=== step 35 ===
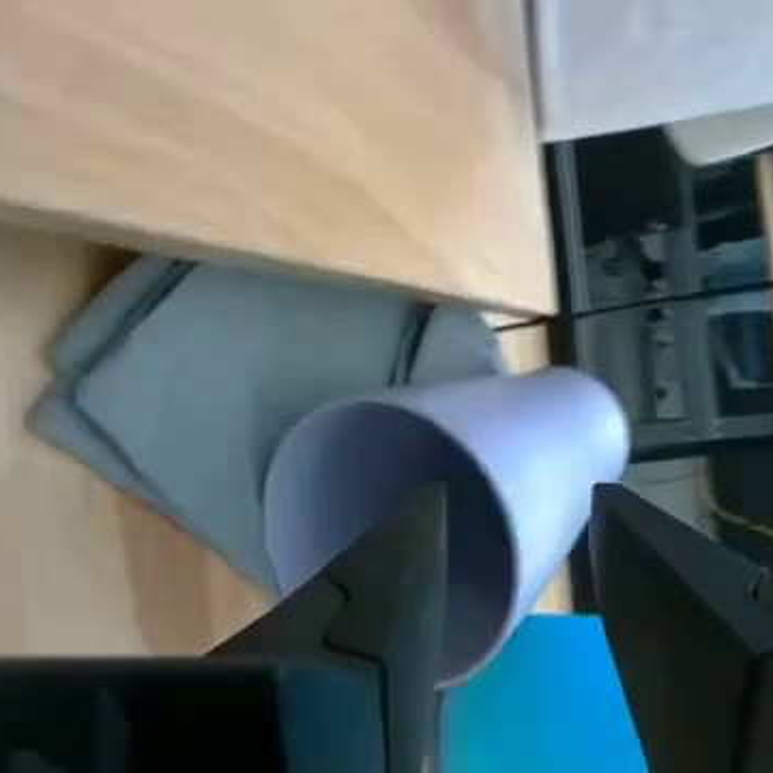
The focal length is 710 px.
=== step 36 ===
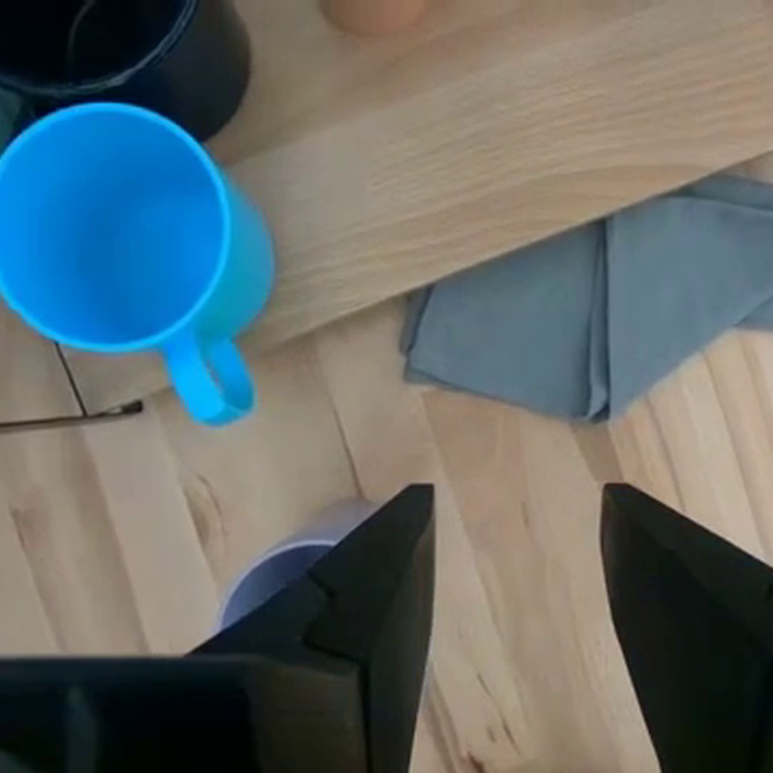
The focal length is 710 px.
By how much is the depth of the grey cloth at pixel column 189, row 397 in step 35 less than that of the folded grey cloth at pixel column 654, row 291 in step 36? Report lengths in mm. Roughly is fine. 197 millimetres
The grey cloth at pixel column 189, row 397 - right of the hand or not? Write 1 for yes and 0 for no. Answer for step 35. 0
